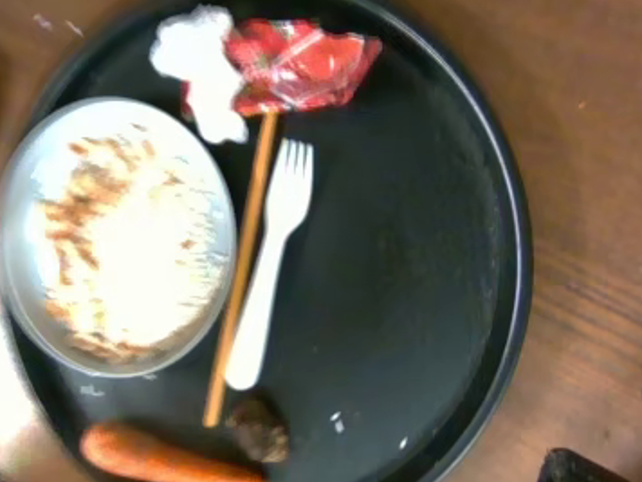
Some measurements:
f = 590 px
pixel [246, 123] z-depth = 379 mm
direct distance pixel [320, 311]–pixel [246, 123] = 129 mm
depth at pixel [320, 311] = 369 mm
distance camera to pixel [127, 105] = 381 mm
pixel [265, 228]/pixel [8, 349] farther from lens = pixel [8, 349]
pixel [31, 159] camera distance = 401 mm
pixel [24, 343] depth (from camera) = 411 mm
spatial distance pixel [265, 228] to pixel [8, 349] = 239 mm
